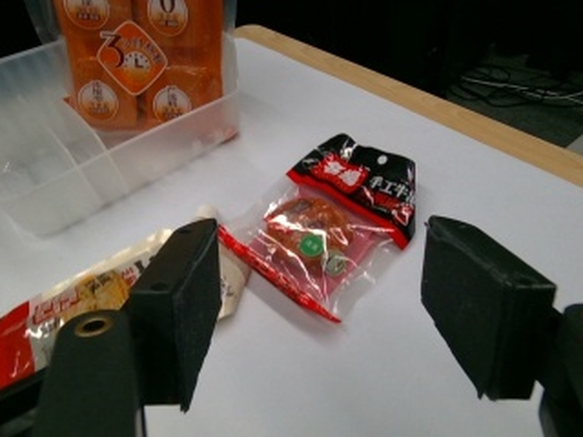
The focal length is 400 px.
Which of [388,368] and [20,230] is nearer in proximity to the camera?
[388,368]

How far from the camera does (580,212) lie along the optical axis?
30.5 centimetres

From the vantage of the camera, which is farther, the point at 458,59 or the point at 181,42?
the point at 458,59

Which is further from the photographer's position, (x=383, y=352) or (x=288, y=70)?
(x=288, y=70)

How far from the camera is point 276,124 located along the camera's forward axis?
1.360ft

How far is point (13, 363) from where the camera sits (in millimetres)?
232

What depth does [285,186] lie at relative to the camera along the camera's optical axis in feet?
1.058

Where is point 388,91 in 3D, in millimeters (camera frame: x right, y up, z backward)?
(119, 155, -484)

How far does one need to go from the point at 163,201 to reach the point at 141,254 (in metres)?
0.069

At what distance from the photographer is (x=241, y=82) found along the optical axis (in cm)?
48.4

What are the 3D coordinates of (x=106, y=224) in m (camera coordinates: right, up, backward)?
(-0.153, -0.005, -0.324)

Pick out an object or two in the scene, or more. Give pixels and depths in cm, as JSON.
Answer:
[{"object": "red snack pouch", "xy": [332, 223], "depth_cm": 28.2}]

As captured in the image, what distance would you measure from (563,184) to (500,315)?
322 millimetres

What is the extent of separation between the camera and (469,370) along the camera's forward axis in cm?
8.1

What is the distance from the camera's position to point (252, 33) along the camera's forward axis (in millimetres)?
629

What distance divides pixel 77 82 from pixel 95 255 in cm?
17.1

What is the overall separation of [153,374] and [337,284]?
20.3 centimetres

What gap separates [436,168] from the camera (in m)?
0.351
